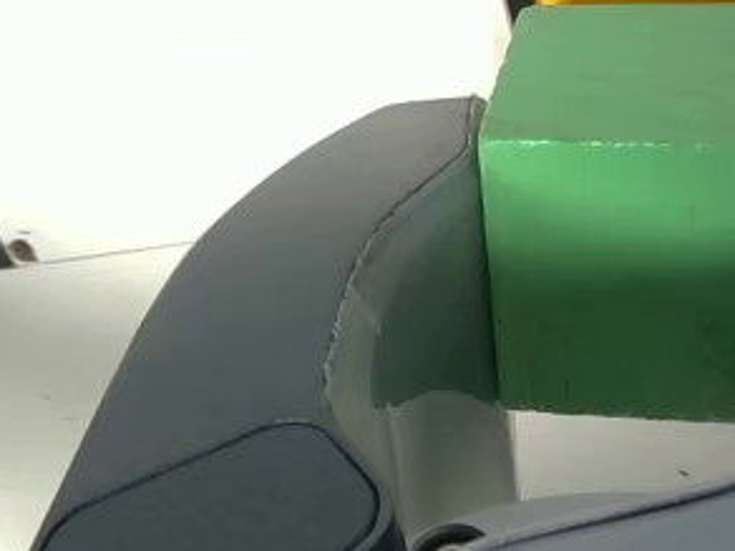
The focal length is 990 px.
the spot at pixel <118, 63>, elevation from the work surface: 0.0 in
